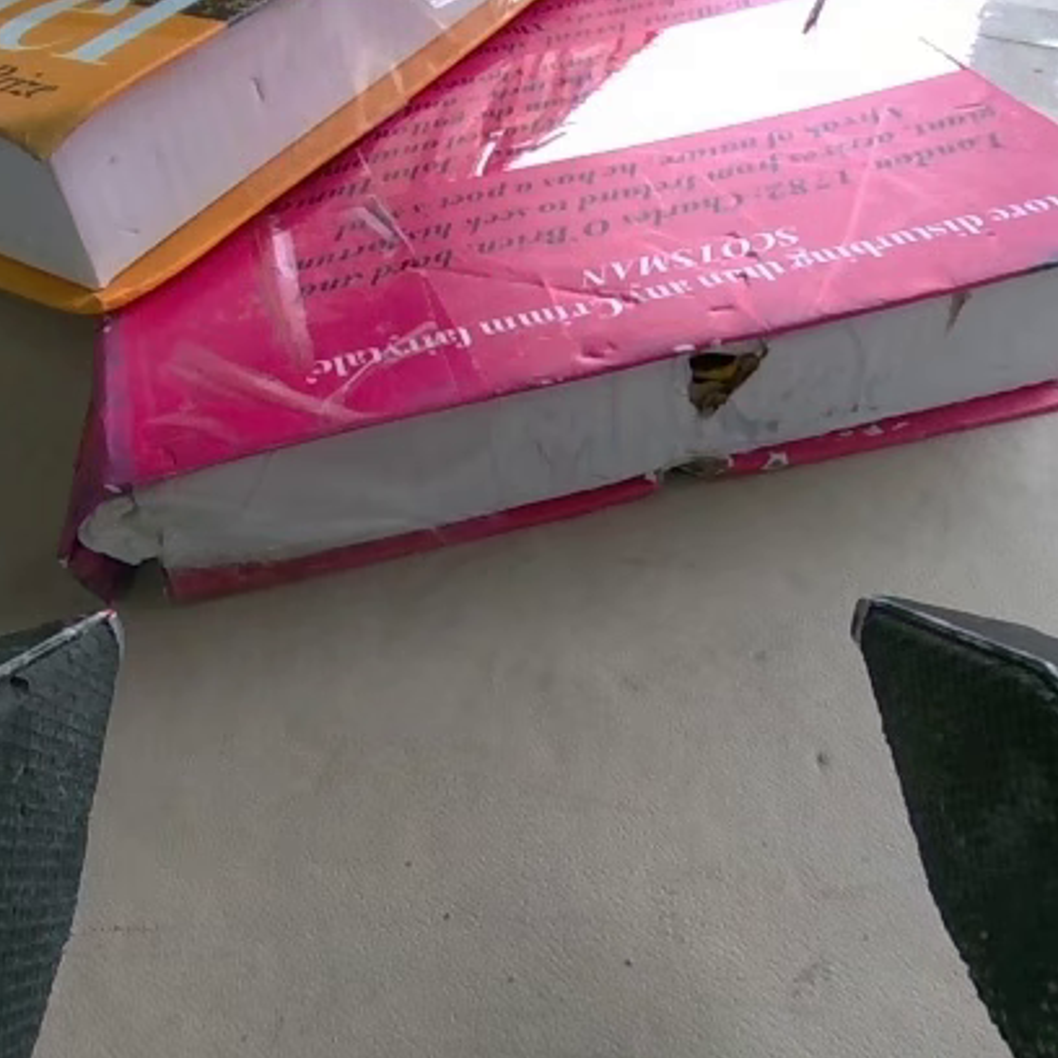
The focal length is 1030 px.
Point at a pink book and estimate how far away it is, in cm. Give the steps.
Pixel: (706, 226)
Edge pixels: (107, 323), (1041, 116)
Span in the image = sqrt((1041 - 107)^2 + (323 - 116)^2) = 957 px
True span: about 15.9 cm
Depth = focal length * true span / span in the image = 1030 * 15.9 / 957 = 17.1 cm
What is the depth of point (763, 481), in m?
0.158
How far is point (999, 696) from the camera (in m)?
0.076
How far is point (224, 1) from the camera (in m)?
0.166
